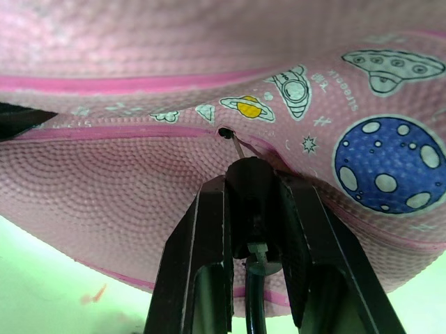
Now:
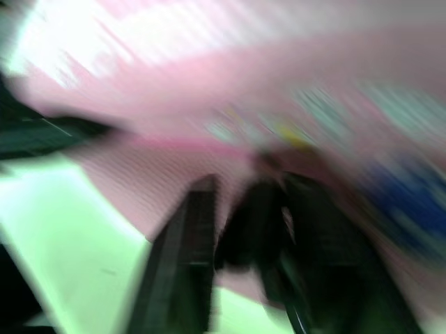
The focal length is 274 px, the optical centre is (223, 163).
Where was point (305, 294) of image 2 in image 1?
on the gripper
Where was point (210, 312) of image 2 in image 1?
on the gripper
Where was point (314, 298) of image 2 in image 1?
on the gripper
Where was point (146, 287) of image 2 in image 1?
on the gripper
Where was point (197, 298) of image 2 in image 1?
on the gripper
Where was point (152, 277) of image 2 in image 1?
on the gripper
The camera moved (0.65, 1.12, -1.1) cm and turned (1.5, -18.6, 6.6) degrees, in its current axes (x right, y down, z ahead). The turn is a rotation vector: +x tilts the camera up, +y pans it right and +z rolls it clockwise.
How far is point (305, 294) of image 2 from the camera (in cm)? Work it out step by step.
In image 1: it moves with the camera, so can't triangulate
Depth ≈ 6.8 cm
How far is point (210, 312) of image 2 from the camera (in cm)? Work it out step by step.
In image 1: it moves with the camera, so can't triangulate
Depth ≈ 6.5 cm
